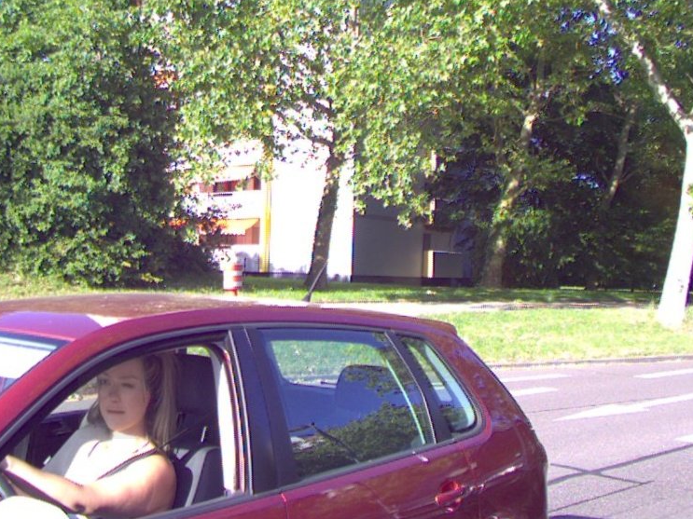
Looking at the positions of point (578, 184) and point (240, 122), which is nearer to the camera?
point (240, 122)

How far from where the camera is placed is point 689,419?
37.2ft

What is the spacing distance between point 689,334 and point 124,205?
43.5ft

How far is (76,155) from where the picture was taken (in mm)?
21670

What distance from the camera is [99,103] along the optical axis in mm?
22290

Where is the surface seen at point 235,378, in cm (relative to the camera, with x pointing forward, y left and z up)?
(382, 46, -47)

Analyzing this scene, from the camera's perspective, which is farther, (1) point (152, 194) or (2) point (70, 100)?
(1) point (152, 194)

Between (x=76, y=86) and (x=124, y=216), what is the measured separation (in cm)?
334

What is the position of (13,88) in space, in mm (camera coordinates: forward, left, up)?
(21919, 8217, 4116)

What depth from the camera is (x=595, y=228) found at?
41378 millimetres

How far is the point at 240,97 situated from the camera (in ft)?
71.9

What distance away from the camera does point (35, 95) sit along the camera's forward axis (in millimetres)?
21880

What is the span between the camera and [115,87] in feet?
74.1

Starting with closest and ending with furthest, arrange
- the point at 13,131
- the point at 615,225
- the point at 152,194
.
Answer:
the point at 13,131 → the point at 152,194 → the point at 615,225

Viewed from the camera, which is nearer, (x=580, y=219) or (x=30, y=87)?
(x=30, y=87)

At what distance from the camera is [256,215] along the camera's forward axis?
48783 mm

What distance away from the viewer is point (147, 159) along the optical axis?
23158 mm

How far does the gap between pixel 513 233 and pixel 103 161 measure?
889 inches

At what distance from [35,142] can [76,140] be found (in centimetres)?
98

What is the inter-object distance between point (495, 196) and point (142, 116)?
24.0 m

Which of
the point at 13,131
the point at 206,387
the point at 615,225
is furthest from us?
the point at 615,225

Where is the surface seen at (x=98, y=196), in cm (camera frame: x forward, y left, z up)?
(2171, 597, 149)

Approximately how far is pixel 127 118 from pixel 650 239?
87.9 feet
